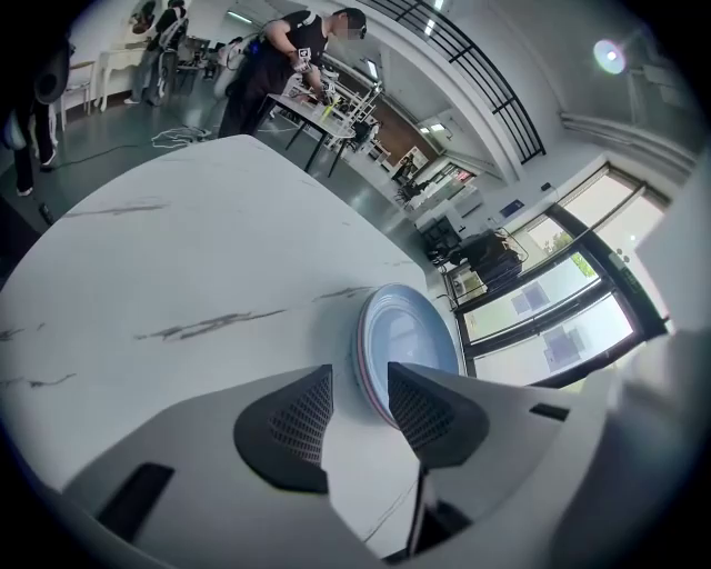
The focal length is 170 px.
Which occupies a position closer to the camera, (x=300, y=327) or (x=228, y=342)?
(x=228, y=342)

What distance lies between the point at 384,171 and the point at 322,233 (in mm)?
5870

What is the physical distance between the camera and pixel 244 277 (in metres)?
0.187

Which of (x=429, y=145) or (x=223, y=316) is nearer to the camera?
(x=223, y=316)

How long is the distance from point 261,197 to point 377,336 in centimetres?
32.0

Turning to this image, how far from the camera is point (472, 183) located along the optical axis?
141.27 inches

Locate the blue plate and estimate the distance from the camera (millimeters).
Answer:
(408, 342), 314 millimeters

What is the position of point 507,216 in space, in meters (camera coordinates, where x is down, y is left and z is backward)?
(-1.259, -2.787, -2.408)

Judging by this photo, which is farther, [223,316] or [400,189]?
[400,189]

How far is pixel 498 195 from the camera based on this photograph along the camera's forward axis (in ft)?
9.049

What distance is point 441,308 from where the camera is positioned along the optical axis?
8.315 feet

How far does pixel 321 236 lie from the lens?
31.8cm

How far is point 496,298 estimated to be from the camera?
2.290m

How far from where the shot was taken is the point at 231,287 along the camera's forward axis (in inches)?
6.72

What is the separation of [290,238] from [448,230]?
3.789 m

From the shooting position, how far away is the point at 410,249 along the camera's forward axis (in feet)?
9.436

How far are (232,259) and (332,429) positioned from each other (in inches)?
9.64

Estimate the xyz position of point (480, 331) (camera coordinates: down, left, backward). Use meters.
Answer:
(0.771, -1.944, -2.276)
